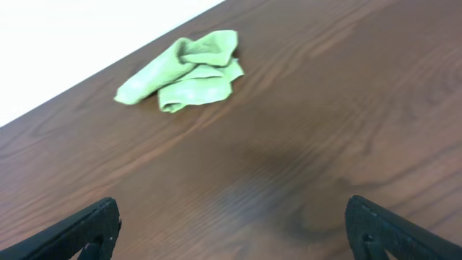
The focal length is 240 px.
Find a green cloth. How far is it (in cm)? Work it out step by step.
Position in the image: (191, 73)
Edge pixels: (118, 90), (237, 60)
Apparent size = √((237 - 118)² + (90 - 60)²) = 123 px
Actual size ≈ 23.6 cm
Distance = focal length · actual size / apparent size = 240 · 23.6 / 123 = 46.0 cm
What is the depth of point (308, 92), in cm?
35.7
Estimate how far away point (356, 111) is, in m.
0.32
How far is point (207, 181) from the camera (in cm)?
31.3
